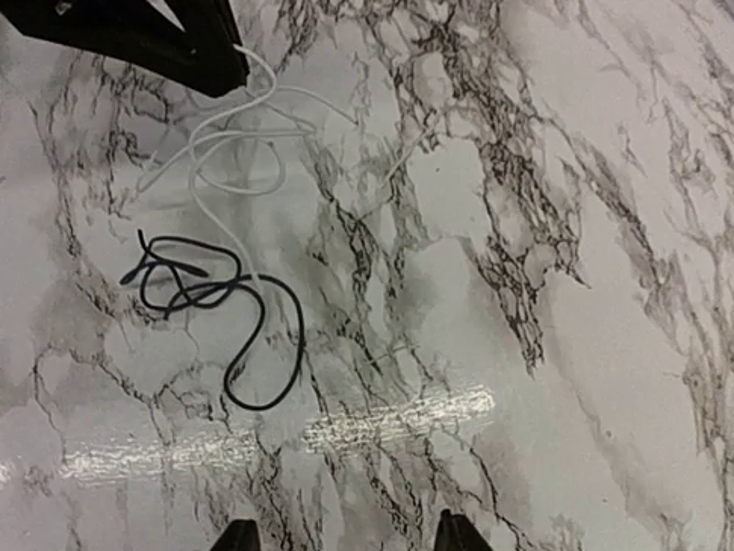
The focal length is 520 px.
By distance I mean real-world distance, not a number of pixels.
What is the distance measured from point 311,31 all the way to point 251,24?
0.034m

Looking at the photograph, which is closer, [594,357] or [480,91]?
[594,357]

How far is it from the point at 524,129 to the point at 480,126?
1.06 inches

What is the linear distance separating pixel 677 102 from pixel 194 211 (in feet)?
1.053

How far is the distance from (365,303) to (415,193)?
2.43 inches

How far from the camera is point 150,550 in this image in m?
0.191

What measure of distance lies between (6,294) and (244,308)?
120mm

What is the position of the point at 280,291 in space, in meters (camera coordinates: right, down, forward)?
(-0.039, 0.007, 0.231)

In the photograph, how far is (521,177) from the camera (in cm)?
26.7

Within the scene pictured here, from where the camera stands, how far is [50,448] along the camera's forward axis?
0.639 feet

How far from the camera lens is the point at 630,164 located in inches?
11.18

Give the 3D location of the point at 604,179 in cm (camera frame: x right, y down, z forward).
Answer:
(13.7, -5.5, 27.7)

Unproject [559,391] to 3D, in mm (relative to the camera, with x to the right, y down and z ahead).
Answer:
(94, 56, 239)

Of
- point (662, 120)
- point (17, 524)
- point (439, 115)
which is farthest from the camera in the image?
point (662, 120)

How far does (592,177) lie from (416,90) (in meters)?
0.111

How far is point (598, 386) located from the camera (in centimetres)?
24.3

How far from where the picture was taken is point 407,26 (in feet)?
0.935

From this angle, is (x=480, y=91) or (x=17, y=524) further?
(x=480, y=91)

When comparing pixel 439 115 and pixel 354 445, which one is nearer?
pixel 354 445

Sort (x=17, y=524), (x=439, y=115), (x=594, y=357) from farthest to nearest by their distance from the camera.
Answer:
(x=439, y=115)
(x=594, y=357)
(x=17, y=524)

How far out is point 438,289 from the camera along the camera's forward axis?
0.798ft

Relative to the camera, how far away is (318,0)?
281 mm

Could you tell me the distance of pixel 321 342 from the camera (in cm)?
22.8
